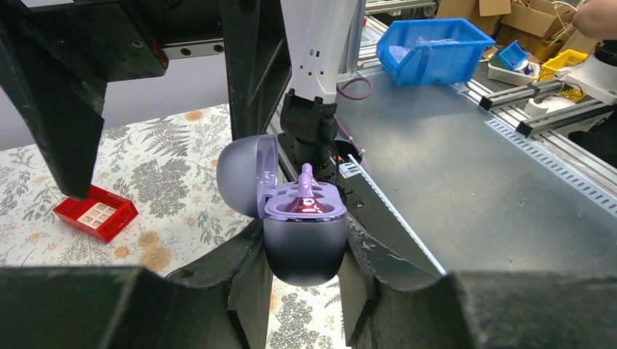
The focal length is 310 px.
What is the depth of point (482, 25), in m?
2.822
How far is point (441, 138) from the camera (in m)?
0.663
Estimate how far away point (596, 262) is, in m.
0.461
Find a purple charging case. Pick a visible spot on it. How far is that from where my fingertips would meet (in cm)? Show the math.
Where the fingertips would meet: at (305, 217), depth ≈ 14.9 cm
Purple charging case: at (305, 236), depth ≈ 9.6 cm
Ahead = object depth - fingertip depth = 9.6 - 14.9 = -5.3 cm
Right of the fingertips ≈ 0.1 cm
Down from the fingertips ≈ -0.1 cm
Straight-line distance = √(ahead² + right² + down²) = √((-5.3)² + 0.1² + (-0.1)²) = 5.3 cm
